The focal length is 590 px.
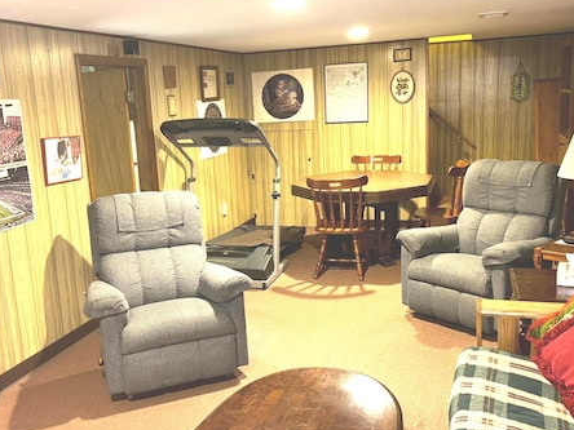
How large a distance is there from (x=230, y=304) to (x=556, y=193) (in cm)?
234

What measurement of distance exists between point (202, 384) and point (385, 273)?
249cm

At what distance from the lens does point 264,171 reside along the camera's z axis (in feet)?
24.0

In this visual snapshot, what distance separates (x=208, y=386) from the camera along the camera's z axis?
135 inches

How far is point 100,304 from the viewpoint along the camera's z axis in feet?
10.3

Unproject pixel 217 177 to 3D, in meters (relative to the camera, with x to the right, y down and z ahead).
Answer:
(-0.76, -0.41, 6.46)

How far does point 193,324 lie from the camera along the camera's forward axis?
3295mm

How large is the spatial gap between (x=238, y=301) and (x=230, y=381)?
1.55 ft

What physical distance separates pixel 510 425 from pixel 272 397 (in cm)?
91

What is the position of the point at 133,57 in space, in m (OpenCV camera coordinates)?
(-1.28, -1.32, 4.88)

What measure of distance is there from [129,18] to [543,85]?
14.9ft

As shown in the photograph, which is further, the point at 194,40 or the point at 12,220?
the point at 194,40

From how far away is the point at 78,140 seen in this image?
164 inches

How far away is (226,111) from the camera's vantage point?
6756mm

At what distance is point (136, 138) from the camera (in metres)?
5.22

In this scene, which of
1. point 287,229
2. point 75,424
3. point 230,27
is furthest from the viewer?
point 287,229

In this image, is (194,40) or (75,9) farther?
(194,40)

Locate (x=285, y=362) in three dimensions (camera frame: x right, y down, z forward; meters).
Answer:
(-0.01, 0.92, 3.70)

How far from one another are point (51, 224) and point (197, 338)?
1400 mm

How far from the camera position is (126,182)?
5.32 meters

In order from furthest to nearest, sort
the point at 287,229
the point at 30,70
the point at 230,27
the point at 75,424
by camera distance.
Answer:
1. the point at 287,229
2. the point at 230,27
3. the point at 30,70
4. the point at 75,424

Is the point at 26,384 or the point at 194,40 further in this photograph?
the point at 194,40

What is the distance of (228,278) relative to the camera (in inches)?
135
